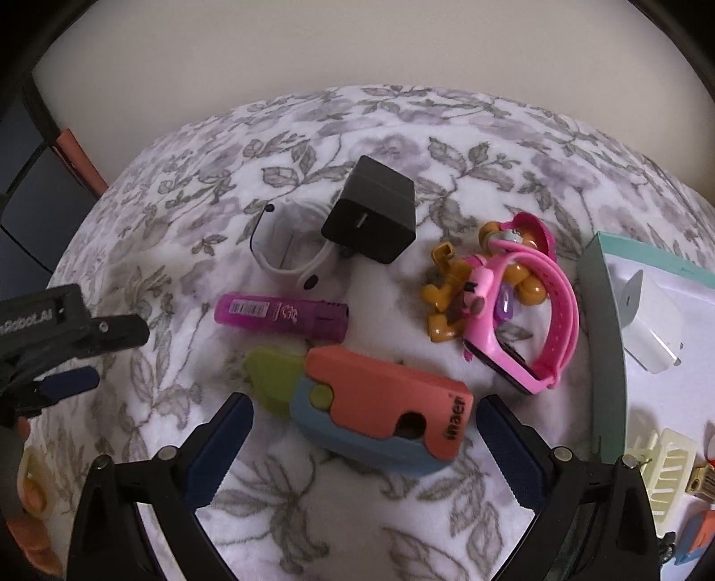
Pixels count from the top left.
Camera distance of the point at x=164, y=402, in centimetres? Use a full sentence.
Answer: The distance between the lens and the point at x=164, y=402 is 13.6 cm.
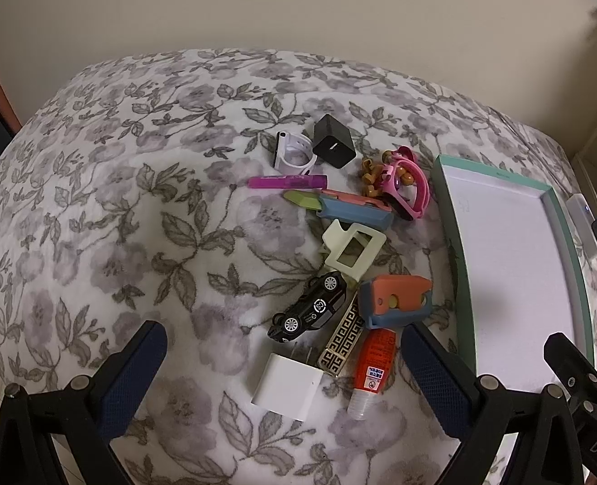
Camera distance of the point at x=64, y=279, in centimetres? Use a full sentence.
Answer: The distance between the lens and the point at x=64, y=279 is 22.6 cm.
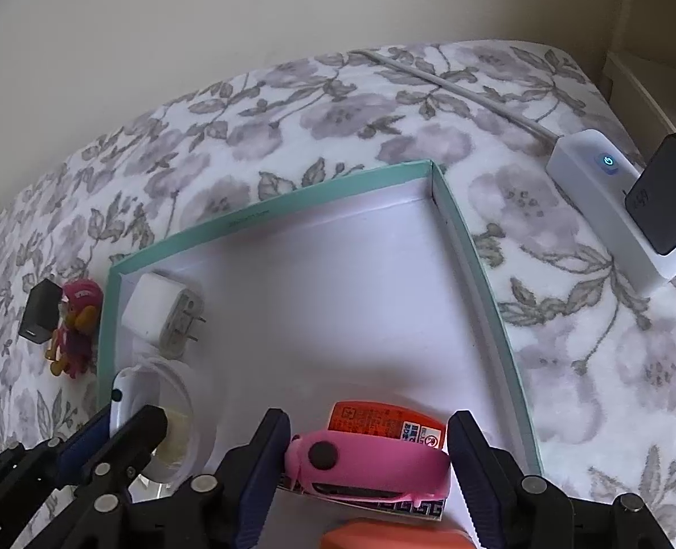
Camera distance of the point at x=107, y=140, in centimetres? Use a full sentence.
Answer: The distance between the lens and the point at x=107, y=140 is 38.6 cm.
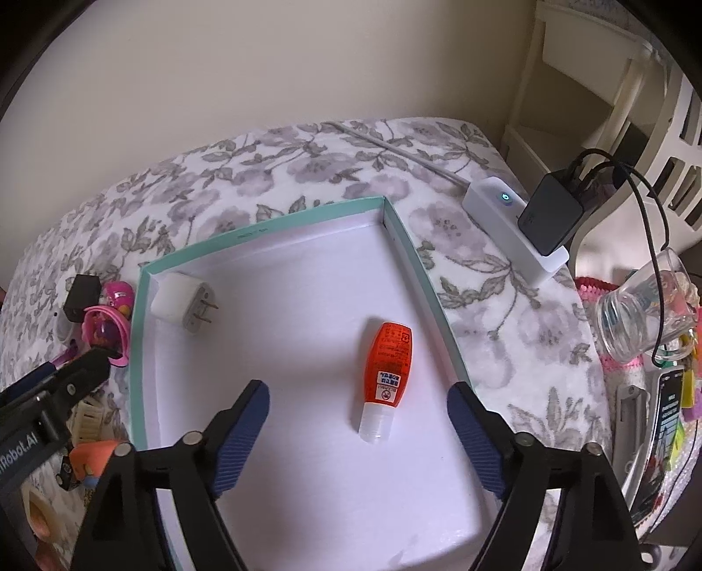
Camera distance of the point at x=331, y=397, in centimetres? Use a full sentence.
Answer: The distance between the lens and the point at x=331, y=397 is 17.0 cm.
